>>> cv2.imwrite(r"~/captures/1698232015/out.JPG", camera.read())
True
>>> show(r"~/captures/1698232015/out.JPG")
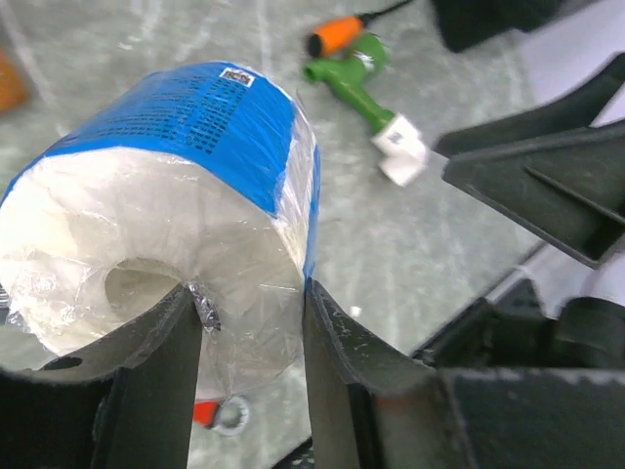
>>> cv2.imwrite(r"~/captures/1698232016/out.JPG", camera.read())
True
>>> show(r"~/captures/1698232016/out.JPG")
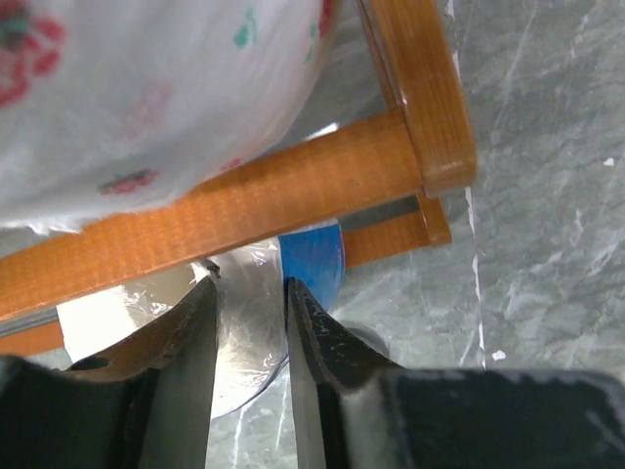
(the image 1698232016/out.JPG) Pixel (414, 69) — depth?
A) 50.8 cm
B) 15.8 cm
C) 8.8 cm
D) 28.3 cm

C) 8.8 cm

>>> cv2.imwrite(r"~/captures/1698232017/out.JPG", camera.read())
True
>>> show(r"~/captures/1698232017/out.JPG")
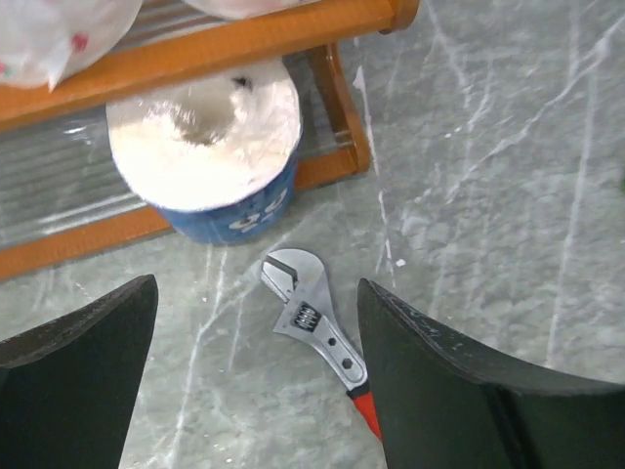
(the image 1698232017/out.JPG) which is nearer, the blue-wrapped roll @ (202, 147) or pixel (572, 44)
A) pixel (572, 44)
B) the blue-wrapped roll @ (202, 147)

B) the blue-wrapped roll @ (202, 147)

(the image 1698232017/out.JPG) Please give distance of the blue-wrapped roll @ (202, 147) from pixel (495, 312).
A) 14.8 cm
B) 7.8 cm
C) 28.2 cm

C) 28.2 cm

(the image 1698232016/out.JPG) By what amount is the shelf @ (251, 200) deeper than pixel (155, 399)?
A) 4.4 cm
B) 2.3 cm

A) 4.4 cm

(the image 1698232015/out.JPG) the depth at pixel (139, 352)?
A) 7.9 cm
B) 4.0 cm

A) 7.9 cm

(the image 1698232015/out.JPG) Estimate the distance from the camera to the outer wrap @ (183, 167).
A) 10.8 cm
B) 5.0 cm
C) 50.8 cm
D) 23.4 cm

A) 10.8 cm

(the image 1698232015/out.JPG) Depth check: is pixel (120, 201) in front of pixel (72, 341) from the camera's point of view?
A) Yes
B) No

A) Yes

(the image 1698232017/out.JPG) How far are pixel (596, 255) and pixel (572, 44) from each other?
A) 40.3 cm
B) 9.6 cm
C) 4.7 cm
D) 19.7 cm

D) 19.7 cm

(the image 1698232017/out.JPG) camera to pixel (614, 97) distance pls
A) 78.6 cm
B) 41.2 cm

B) 41.2 cm

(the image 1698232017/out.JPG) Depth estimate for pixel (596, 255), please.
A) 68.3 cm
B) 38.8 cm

B) 38.8 cm

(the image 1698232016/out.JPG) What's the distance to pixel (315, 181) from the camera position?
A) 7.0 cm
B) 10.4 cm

B) 10.4 cm

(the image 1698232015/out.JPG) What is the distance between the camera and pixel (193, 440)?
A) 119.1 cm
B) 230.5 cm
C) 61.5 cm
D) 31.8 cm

D) 31.8 cm

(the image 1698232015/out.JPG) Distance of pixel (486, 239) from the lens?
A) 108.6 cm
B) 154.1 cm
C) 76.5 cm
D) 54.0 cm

D) 54.0 cm

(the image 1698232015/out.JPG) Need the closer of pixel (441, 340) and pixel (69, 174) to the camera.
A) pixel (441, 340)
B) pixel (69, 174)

B) pixel (69, 174)

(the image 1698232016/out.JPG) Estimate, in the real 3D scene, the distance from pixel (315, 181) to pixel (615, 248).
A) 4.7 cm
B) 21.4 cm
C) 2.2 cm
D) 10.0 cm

B) 21.4 cm

